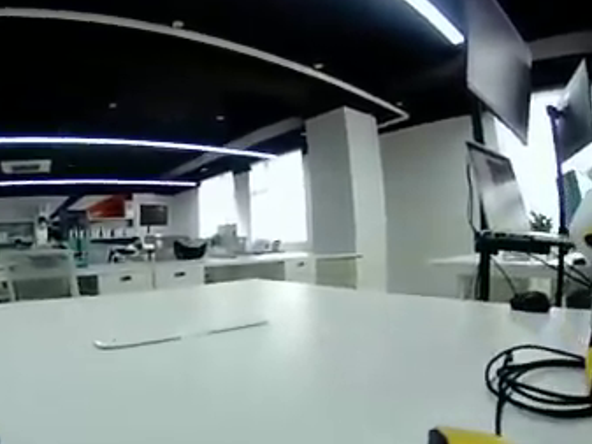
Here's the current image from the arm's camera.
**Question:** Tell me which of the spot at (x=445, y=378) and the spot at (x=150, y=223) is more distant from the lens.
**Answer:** spot at (x=150, y=223)

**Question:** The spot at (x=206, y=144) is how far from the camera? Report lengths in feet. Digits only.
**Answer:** 19.2

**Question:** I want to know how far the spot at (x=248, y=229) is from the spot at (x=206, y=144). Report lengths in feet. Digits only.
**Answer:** 5.2

